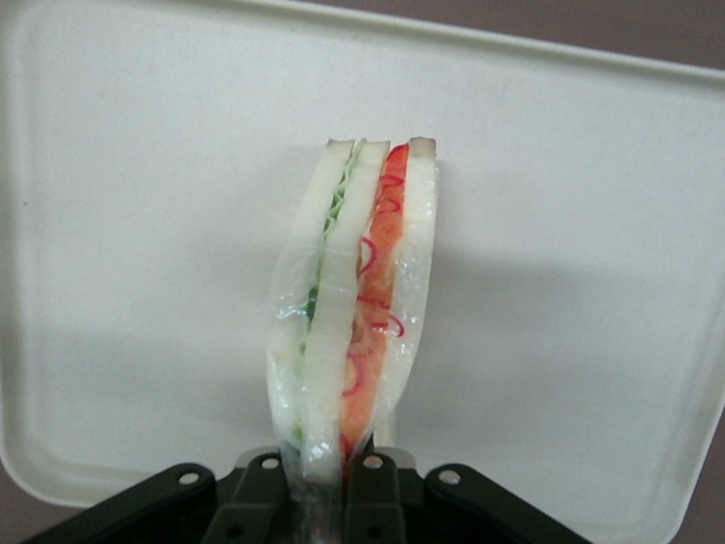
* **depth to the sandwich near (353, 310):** 5.0in.
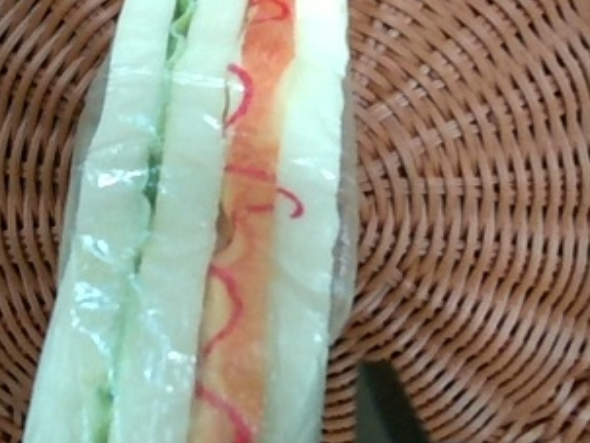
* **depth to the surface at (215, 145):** 5.7in.
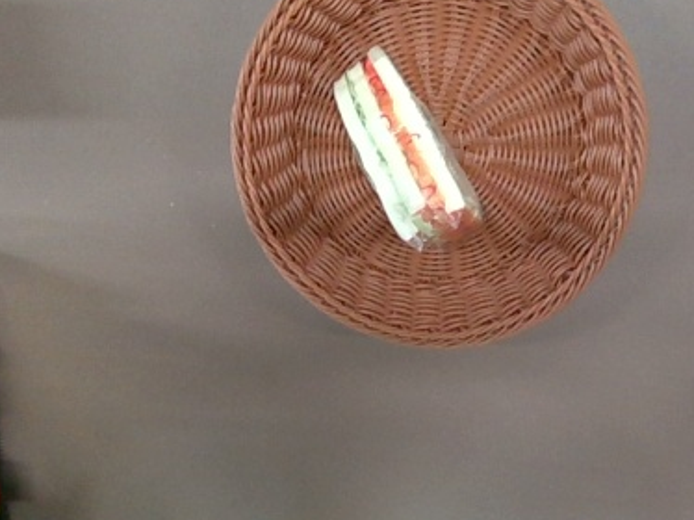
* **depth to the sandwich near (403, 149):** 18.6in.
